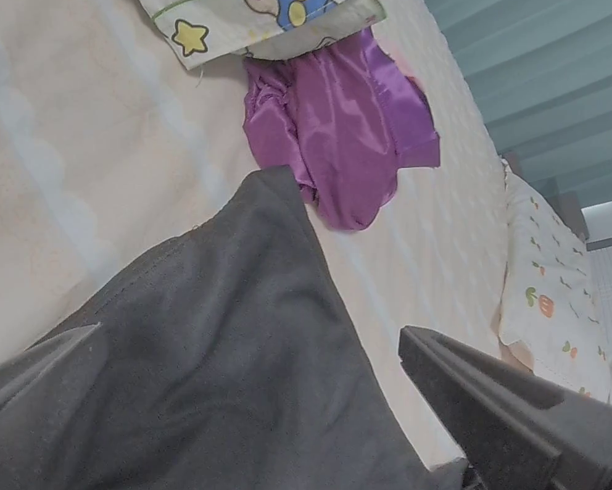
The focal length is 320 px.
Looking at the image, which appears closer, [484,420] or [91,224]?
[484,420]

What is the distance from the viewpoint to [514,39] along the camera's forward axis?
985 mm

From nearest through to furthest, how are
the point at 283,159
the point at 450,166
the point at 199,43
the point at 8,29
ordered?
the point at 8,29 < the point at 199,43 < the point at 283,159 < the point at 450,166

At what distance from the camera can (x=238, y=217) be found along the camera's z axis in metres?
0.154

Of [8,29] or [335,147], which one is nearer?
[8,29]

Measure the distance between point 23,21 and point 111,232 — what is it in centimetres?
11.7

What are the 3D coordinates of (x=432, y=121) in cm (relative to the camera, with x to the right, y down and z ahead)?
(10.7, -9.7, 24.5)

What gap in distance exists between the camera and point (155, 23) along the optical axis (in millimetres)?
140

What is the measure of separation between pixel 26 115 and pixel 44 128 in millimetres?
10

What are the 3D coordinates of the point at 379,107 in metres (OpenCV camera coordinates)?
(0.054, -0.093, 0.209)

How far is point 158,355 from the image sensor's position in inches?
5.00

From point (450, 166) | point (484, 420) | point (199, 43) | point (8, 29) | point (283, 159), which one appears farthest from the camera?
point (450, 166)

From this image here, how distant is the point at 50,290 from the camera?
4.14 inches

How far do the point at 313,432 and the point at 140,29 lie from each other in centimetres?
26.7

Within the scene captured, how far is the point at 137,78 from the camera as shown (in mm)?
139

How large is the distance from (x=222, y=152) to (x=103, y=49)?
89 millimetres

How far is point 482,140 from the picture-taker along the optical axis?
0.814 meters

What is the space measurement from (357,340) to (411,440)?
6.30 inches

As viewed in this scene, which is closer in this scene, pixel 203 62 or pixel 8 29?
pixel 8 29

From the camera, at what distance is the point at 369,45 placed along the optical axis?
0.214 m

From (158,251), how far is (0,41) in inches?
5.05

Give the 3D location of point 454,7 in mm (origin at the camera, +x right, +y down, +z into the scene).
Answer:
(633, -888, 1006)

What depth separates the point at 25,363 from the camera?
6.1 centimetres
